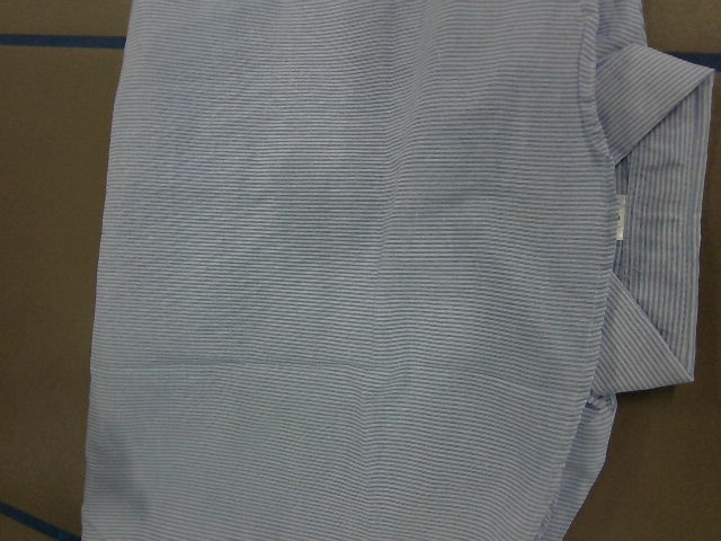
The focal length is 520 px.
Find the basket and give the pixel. Not in frame
In this photo, does the shirt seen at (361,282) lie less than 30 in from the point the shot was taken from? Yes
